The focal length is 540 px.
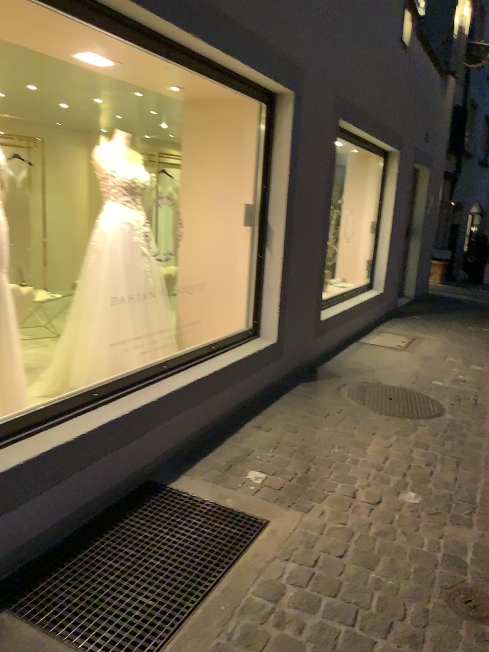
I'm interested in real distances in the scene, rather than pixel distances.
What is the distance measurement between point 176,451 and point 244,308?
1.41 m

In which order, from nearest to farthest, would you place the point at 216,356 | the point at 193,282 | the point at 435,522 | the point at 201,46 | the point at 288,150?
the point at 435,522, the point at 201,46, the point at 216,356, the point at 288,150, the point at 193,282

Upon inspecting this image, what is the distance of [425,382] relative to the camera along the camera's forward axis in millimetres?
4305

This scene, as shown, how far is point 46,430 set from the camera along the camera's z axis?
2.10m

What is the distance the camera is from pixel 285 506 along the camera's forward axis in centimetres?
242

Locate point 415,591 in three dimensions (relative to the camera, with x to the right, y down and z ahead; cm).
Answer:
(61, 97, 193)

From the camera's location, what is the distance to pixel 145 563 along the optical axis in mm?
2000

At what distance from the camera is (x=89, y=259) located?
3.48 metres

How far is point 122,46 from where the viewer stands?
94.7 inches

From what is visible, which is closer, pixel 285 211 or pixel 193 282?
pixel 285 211

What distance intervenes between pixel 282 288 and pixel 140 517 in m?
2.05

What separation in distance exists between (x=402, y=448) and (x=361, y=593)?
1323 mm

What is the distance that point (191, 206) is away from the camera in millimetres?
3938

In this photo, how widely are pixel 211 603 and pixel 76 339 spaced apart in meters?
2.13

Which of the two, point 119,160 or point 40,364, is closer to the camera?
point 119,160

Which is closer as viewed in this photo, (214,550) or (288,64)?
(214,550)

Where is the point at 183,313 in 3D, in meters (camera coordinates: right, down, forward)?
(-0.45, -0.04, 4.03)

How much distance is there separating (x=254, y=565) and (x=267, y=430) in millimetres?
1240

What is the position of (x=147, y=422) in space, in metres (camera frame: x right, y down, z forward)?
(-0.46, 0.50, 2.60)

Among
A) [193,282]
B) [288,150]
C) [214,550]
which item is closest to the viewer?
[214,550]

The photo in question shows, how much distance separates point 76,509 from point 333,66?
3.59m

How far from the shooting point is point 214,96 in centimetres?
372

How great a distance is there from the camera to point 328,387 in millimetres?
4062
